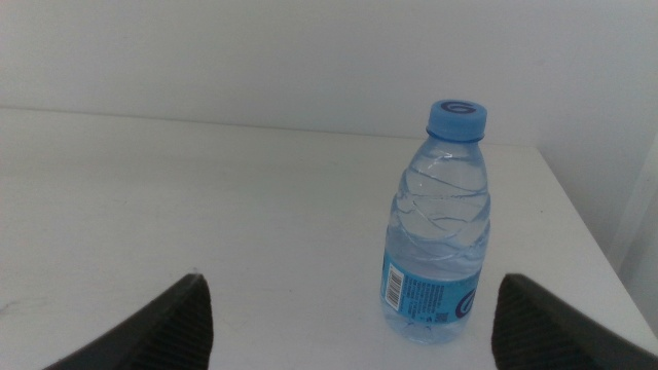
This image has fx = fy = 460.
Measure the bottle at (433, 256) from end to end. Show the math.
Physical size ~ 15.8 cm
Edges: (418, 341), (462, 100)
Size in the image = sqrt((462 - 418)**2 + (341 - 100)**2) = 245 px
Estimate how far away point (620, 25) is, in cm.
53.0
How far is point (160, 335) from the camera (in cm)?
8.7
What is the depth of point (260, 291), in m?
0.354
